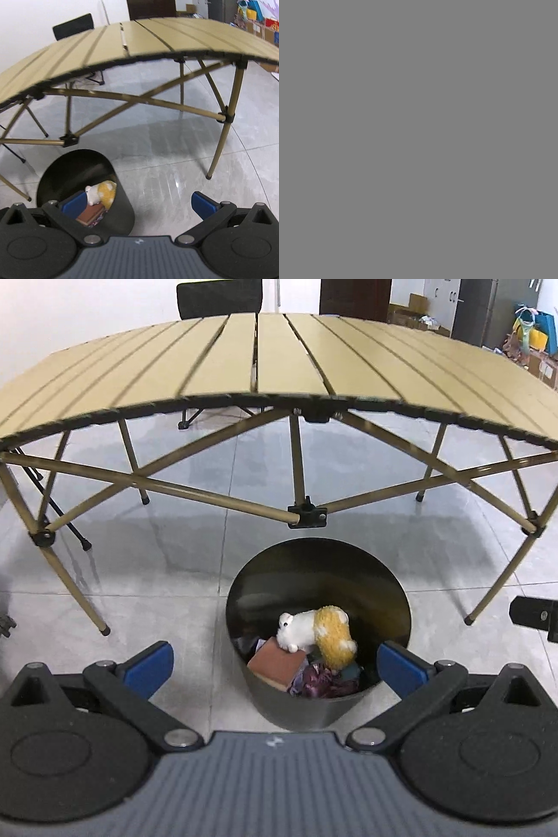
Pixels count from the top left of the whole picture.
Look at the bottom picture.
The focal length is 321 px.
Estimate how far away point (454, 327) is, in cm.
203.8
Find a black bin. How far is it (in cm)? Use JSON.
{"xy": [235, 597], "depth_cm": 38.8}
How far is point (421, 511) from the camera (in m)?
0.868
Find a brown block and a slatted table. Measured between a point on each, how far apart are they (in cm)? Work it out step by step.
Brown block: at (276, 661), depth ≈ 50.1 cm
Slatted table: at (269, 361), depth ≈ 27.1 cm
Offset in the image plane ≈ 35.6 cm
Depth offset = 50.1 - 27.1 = 23.0 cm
Total distance = √(offset in the image plane² + depth offset²) = √(35.6² + 23.0²) = 42.4 cm
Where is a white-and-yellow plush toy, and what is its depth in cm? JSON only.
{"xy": [317, 629], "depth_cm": 48.8}
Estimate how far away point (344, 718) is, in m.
0.526
